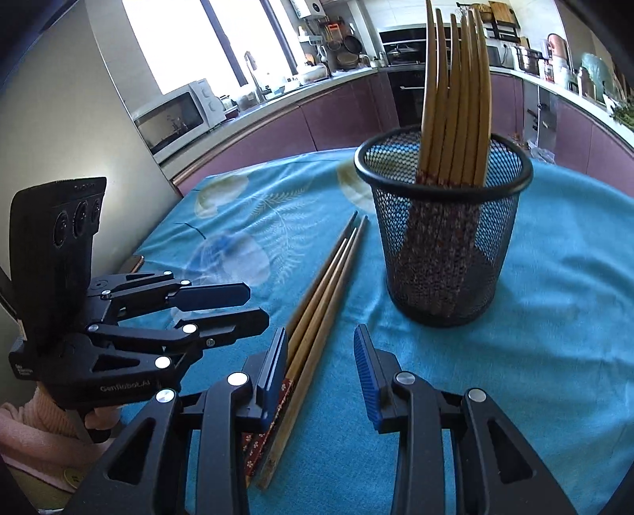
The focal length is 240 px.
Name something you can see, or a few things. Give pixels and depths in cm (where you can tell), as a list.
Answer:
- mesh cup [444,238]
- loose chopsticks [317,313]: 16.9 cm

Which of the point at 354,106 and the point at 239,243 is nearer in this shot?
the point at 239,243

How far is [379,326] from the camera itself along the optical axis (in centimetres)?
15.2

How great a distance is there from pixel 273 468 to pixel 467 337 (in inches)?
5.48

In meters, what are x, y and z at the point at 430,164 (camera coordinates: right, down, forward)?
(0.065, -0.063, 0.120)

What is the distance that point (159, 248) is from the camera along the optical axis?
0.35m

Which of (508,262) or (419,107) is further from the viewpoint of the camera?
(419,107)

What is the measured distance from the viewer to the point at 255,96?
123.9 cm

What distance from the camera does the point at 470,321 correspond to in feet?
0.43

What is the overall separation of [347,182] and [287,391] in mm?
244

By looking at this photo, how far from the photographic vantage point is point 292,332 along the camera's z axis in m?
0.17

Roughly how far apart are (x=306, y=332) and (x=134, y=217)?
53.7 cm

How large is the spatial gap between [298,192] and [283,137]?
2.609 ft

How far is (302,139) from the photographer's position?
40.56 inches

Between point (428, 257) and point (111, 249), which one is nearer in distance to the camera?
point (428, 257)

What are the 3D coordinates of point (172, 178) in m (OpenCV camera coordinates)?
(-0.427, -0.280, 0.581)

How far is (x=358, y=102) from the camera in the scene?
4.812 ft

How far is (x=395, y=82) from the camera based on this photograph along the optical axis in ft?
5.34
